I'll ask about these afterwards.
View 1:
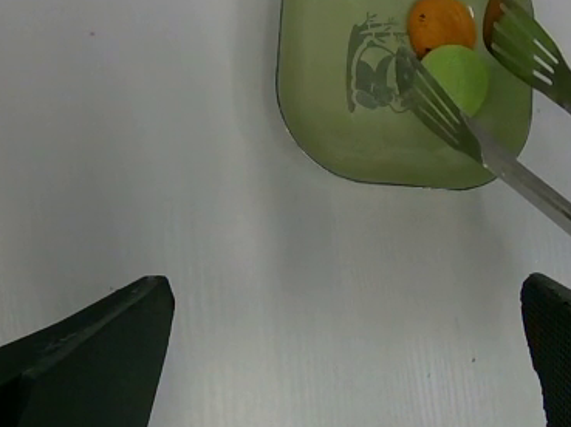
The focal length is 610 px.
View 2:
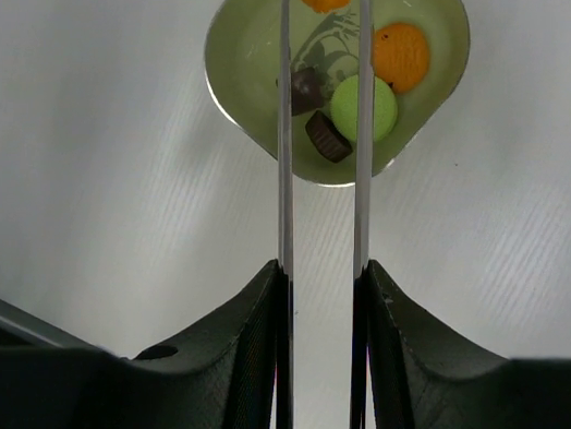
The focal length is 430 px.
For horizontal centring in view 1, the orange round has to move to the left.
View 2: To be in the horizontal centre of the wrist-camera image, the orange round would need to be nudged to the left.
